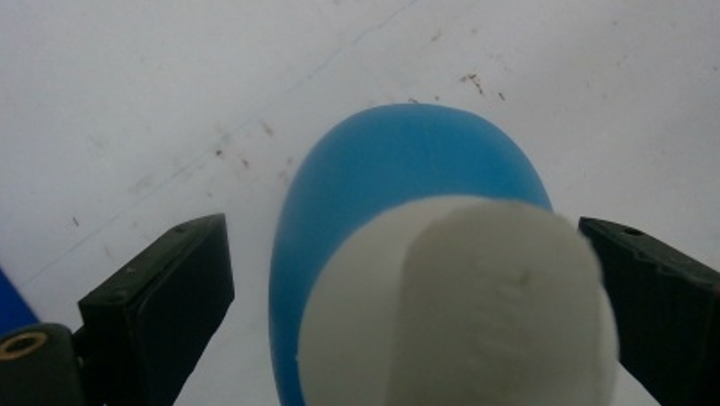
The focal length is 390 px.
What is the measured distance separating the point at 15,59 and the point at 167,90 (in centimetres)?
9.3

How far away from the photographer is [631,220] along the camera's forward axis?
0.229 m

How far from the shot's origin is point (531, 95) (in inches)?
9.06

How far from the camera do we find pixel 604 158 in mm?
229

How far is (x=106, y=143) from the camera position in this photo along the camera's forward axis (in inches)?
9.00

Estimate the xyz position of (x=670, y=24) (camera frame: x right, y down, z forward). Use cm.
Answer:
(18.4, -10.6, 23.0)

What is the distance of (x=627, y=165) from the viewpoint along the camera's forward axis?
0.229 meters

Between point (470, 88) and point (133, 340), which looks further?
point (470, 88)

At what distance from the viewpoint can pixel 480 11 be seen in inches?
9.10

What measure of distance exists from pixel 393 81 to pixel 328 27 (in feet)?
0.164

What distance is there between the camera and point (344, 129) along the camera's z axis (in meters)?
0.220

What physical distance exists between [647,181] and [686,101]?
5.3 cm

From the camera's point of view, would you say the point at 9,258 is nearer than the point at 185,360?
No

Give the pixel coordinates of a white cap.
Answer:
(479, 321)

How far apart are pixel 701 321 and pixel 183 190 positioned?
23.1 cm

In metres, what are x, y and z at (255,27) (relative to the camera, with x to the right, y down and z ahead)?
(-0.062, -0.104, 0.230)

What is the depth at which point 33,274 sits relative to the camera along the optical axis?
0.227 meters
